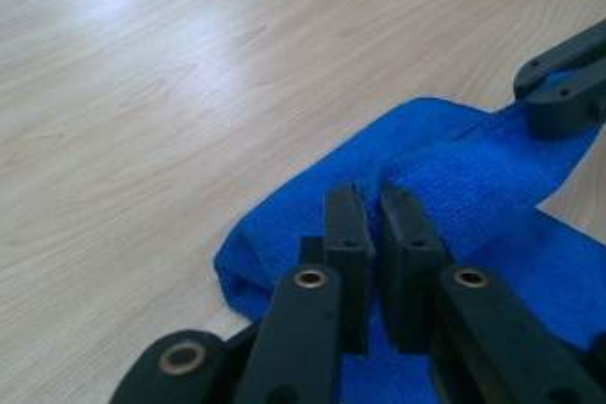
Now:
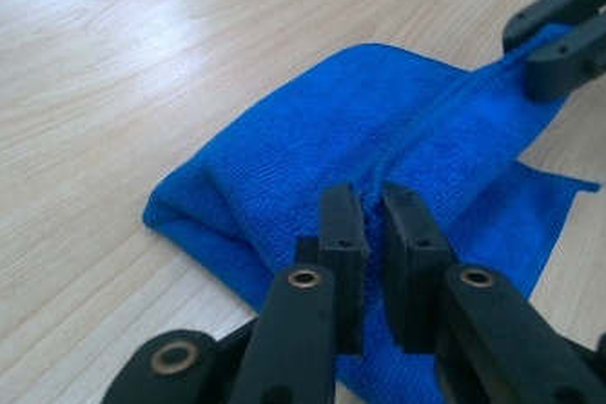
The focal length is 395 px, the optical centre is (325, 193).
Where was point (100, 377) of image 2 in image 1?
out of view
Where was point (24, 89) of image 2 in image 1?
[114, 163]
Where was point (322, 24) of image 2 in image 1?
[382, 86]
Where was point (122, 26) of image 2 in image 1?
[197, 95]
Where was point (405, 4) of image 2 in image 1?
[463, 61]
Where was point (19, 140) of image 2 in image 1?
[112, 214]
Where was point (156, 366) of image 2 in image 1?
on the gripper
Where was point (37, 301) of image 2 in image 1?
hidden
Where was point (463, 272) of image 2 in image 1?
on the gripper
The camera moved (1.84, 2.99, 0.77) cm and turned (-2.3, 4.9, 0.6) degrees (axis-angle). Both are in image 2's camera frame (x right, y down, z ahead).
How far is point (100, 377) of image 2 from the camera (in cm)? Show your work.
Match in image 1: out of view, so can't triangulate
Depth by eye ≈ 13.6 cm
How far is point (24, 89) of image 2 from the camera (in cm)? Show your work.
Match in image 1: (114, 163)
Lens distortion: small
Without the rotation = (114, 163) rotated by (2.3, -4.9, -0.6) degrees = (67, 148)
Parallax in y = 148 - 89 = 59 px
Pixels from centre = 148 - 193 = -45 px
Depth = (focal length * move down - pixels from centre * move ahead) / parallax = (395 * 2.99 - (-45) * 0.77) / 59 = (1181.05 - (-34.65)) / 59 = 1215.7 / 59 = 20.6 cm
